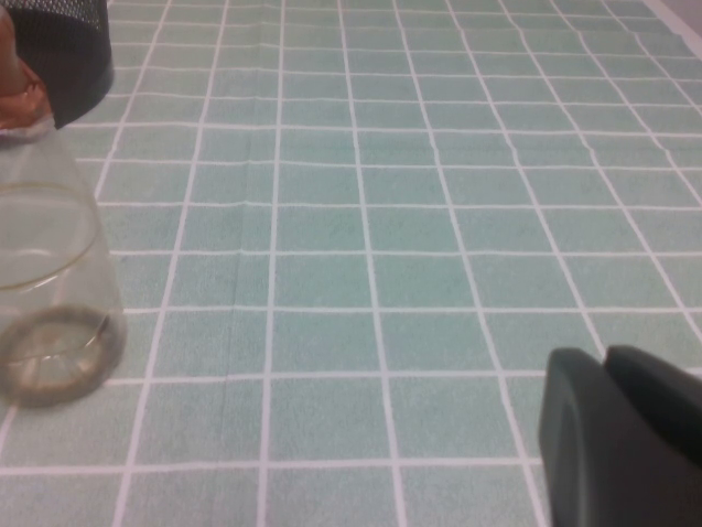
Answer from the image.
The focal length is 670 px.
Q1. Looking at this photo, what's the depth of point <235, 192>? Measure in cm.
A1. 38.1 centimetres

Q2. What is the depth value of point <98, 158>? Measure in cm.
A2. 39.9 centimetres

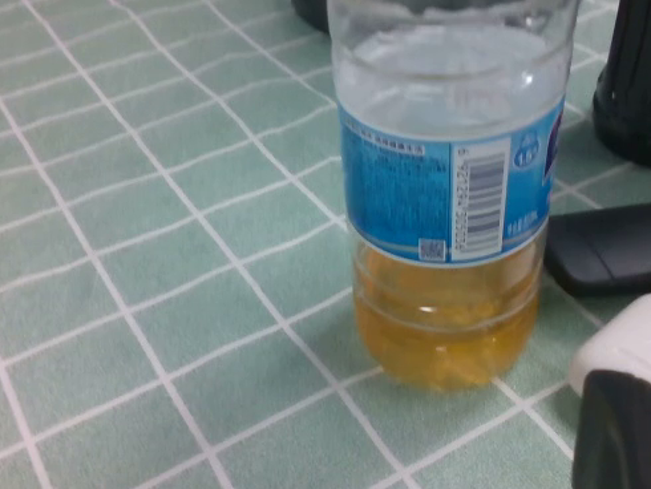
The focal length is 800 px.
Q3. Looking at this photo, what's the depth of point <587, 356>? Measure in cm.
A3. 25.3 centimetres

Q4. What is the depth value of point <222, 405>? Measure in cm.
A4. 27.4 centimetres

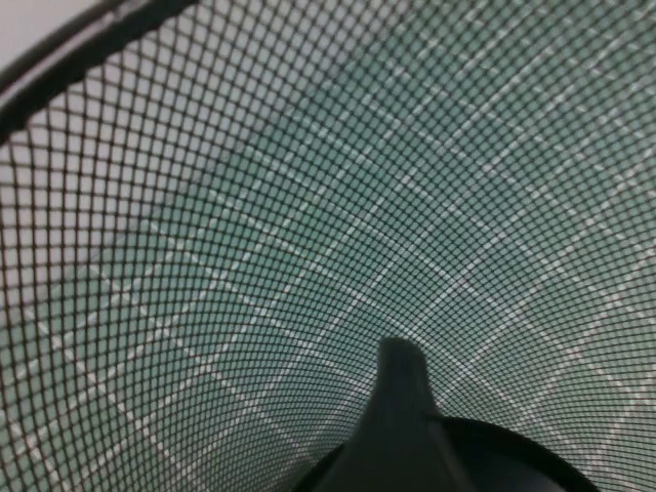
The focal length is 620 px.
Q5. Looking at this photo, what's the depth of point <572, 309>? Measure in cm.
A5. 38.1 centimetres

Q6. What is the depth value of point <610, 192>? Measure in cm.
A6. 43.2 centimetres

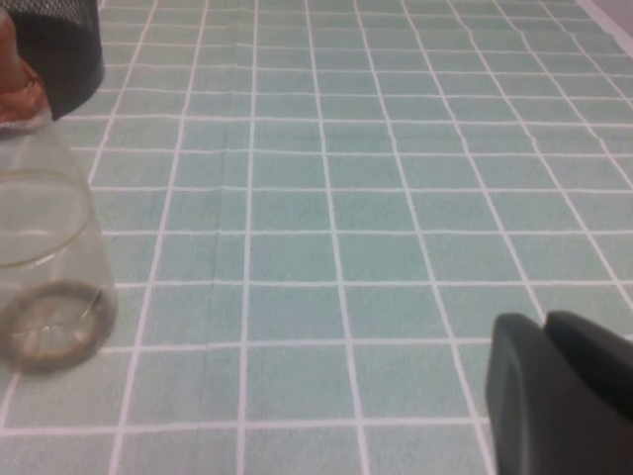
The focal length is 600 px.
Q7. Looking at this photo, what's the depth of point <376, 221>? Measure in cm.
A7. 35.6 centimetres

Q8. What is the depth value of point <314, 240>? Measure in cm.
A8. 34.1 centimetres

